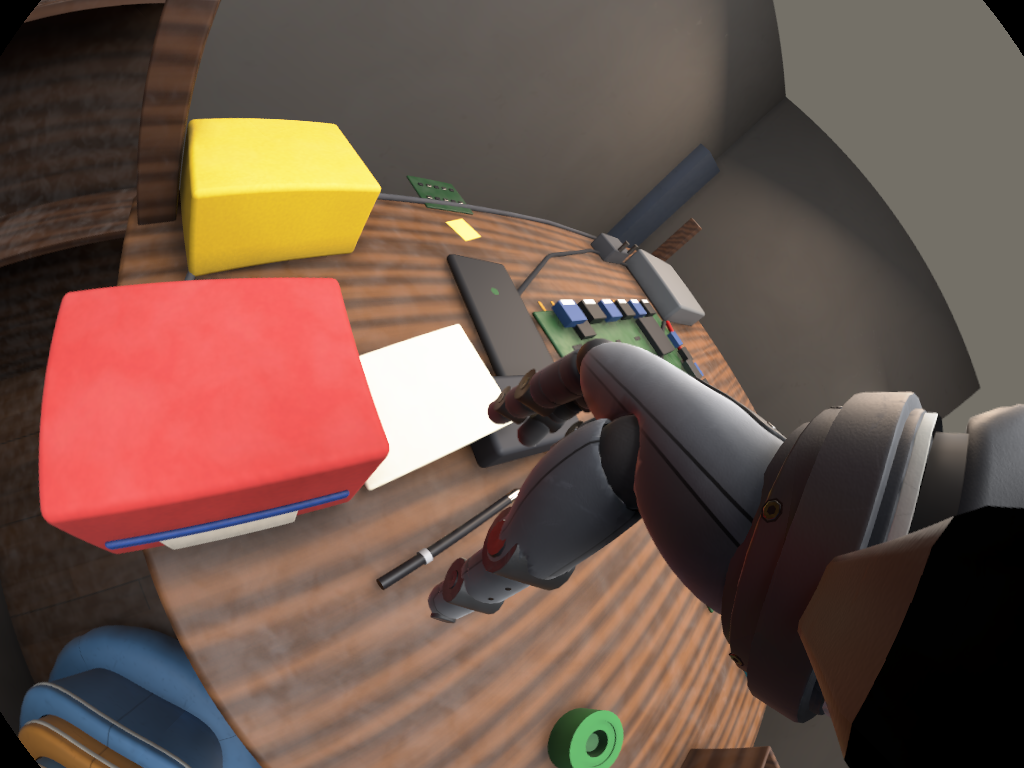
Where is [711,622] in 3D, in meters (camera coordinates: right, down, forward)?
(0.373, 0.446, 0.512)

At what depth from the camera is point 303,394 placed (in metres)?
0.206

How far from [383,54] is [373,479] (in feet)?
3.202

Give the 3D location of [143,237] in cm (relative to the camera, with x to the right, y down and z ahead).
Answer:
(-46.3, -18.4, 26.5)

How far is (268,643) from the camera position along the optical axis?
0.636ft

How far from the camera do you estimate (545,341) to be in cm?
64.7

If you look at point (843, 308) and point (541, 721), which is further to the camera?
point (843, 308)

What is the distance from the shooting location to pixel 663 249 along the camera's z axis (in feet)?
5.054

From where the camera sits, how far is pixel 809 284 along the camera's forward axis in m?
1.695

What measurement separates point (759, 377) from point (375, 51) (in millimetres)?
2565

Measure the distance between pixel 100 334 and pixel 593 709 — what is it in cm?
55.5

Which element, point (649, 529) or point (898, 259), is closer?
point (649, 529)

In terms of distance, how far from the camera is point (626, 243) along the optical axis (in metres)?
1.060

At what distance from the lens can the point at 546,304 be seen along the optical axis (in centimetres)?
72.3

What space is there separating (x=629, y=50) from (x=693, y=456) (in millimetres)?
1512

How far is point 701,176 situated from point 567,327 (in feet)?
6.587

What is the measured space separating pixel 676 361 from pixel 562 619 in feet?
2.781

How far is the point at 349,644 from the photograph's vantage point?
234 mm

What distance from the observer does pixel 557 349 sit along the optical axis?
645 millimetres

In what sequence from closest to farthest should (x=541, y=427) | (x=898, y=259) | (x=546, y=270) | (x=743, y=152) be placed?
(x=541, y=427)
(x=546, y=270)
(x=898, y=259)
(x=743, y=152)

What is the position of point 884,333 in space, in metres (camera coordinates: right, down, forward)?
(2.286, -0.310, 1.398)

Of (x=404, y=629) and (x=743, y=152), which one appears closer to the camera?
(x=404, y=629)

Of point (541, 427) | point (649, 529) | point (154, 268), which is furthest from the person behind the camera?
point (154, 268)
